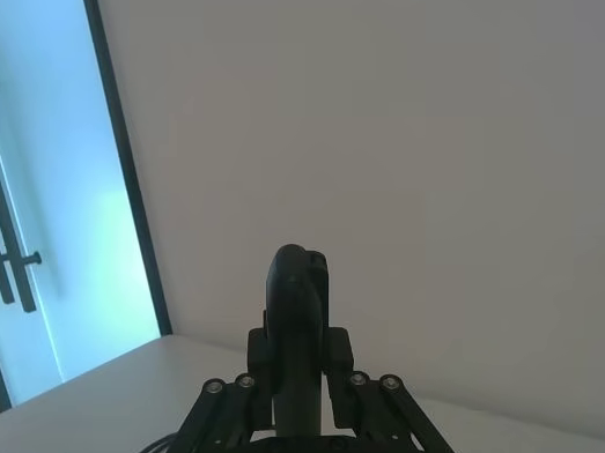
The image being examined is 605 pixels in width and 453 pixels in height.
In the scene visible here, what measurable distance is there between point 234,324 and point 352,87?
43.1 centimetres

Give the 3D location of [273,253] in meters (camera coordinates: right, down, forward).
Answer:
(-0.043, 0.040, 0.659)

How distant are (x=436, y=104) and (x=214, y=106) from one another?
327 mm

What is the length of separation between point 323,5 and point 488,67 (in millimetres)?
200

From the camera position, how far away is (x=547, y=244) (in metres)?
0.44

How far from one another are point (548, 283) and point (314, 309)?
37.8 centimetres

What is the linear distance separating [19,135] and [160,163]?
2.051 feet

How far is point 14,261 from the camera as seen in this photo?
1.34 metres

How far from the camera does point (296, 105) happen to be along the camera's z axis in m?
0.58

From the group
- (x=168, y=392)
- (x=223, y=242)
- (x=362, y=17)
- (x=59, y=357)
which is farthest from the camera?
(x=59, y=357)

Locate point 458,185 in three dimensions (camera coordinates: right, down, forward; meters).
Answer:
(0.161, -0.042, 0.479)

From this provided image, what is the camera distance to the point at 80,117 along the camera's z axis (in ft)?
3.09

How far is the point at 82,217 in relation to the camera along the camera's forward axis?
1043 millimetres

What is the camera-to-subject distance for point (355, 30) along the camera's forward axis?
50.7cm

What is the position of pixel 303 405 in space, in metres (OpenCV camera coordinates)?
(0.000, 0.063, 0.157)

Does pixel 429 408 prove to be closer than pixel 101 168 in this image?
Yes

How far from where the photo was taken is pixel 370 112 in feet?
1.70

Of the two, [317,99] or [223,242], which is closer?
[317,99]

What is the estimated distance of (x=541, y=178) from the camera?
1.417ft

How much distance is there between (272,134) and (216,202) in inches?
6.27

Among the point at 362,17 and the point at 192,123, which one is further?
the point at 192,123

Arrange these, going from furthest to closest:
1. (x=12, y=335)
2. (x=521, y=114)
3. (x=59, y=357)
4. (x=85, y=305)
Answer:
(x=12, y=335) > (x=59, y=357) > (x=85, y=305) > (x=521, y=114)

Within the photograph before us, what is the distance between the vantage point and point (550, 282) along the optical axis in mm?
449
